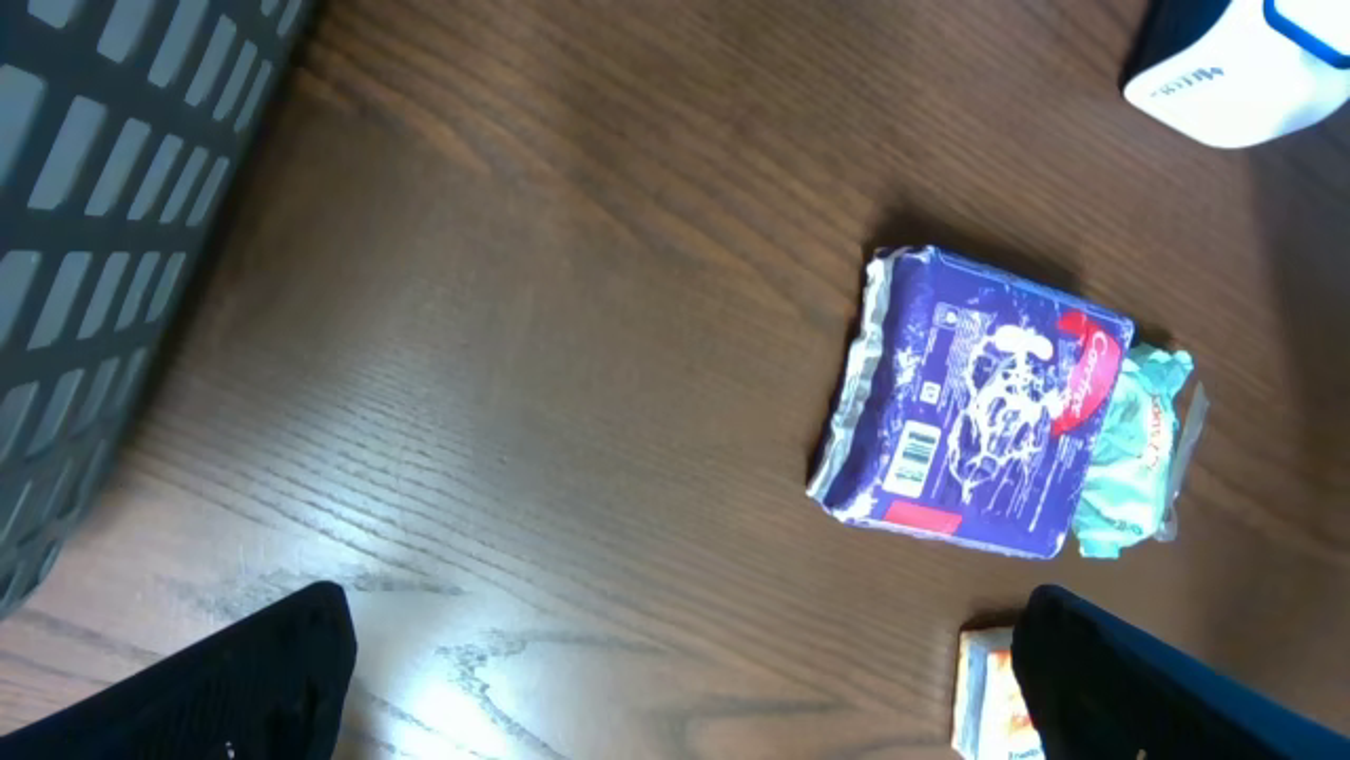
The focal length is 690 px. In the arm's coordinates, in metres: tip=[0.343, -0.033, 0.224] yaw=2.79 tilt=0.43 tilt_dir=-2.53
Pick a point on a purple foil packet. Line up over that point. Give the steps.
Purple foil packet: at (981, 370)
Where the gripper would land: (550, 402)
Error right in the picture ≈ 0.183 m
Error up in the picture ≈ 0.018 m
Picture right, in the arm's axes = (cos(yaw), sin(yaw)) = (cos(2.79), sin(2.79)) = (-0.939, 0.344)
Picture up, in the arm's axes = (-sin(yaw), cos(yaw)) = (-0.344, -0.939)
Move = error right * picture right + error up * picture up = 0.183 * (-0.939, 0.344) + 0.018 * (-0.344, -0.939) = (-0.178, 0.046) m
New position = tip + move = (0.343, -0.033) + (-0.178, 0.046) = (0.165, 0.013) m
Distance to move = sqrt((-0.178)^2 + 0.046^2) = 0.184 m
Already lined up (within 0.02 m)? 0.184 >= 0.02, so no
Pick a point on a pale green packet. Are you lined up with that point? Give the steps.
Pale green packet: at (1135, 471)
Where the gripper would land: (550, 402)
Error right in the picture ≈ 0.292 m
Error up in the picture ≈ -0.037 m
Picture right, in the arm's axes = (cos(yaw), sin(yaw)) = (cos(2.79), sin(2.79)) = (-0.939, 0.344)
Picture up, in the arm's axes = (-sin(yaw), cos(yaw)) = (-0.344, -0.939)
Move = error right * picture right + error up * picture up = 0.292 * (-0.939, 0.344) + (-0.037) * (-0.344, -0.939) = (-0.261, 0.135) m
New position = tip + move = (0.343, -0.033) + (-0.261, 0.135) = (0.082, 0.102) m
Distance to move = sqrt((-0.261)^2 + 0.135^2) = 0.294 m
Lined up (within 0.02 m)? 0.294 >= 0.02, so no
